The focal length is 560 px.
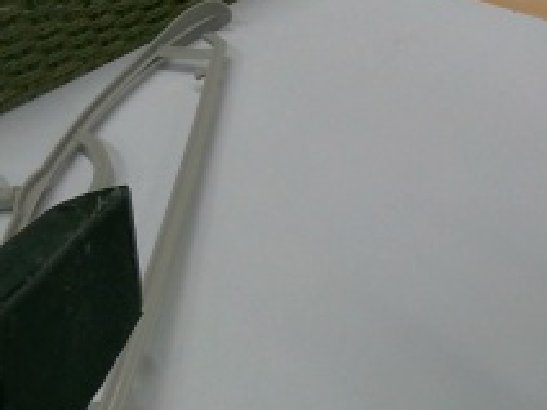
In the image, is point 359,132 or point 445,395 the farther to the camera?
point 359,132

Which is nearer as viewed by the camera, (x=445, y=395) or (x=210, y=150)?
(x=445, y=395)

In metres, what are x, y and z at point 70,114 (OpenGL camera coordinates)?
(-0.144, 0.066, -0.419)

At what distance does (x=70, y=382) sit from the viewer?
78 millimetres

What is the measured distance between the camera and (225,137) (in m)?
0.371

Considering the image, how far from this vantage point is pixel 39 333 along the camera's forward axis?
71 millimetres

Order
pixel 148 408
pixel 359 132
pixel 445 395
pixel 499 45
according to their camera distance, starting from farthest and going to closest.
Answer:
pixel 499 45 > pixel 359 132 > pixel 148 408 > pixel 445 395

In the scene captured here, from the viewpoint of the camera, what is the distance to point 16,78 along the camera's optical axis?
42.4 cm

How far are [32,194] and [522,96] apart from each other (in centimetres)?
31.4

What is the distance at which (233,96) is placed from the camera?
0.404m

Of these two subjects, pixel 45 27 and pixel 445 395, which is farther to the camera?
pixel 45 27

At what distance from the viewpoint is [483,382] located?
22.6cm

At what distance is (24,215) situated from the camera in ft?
1.119

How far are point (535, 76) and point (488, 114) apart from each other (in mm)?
58

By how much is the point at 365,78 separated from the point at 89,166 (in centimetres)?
19.5

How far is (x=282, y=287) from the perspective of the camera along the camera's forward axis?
27.9cm

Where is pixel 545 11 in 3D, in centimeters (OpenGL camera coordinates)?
(23.9, 17.0, -46.0)

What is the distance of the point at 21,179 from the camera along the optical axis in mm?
374

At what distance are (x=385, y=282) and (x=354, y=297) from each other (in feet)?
0.056

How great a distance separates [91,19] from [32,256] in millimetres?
410

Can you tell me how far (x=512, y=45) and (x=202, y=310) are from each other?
29.9 cm

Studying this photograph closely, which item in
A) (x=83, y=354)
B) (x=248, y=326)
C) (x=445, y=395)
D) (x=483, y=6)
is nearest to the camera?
(x=83, y=354)

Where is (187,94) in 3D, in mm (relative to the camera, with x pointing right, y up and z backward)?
(-62, 81, -415)
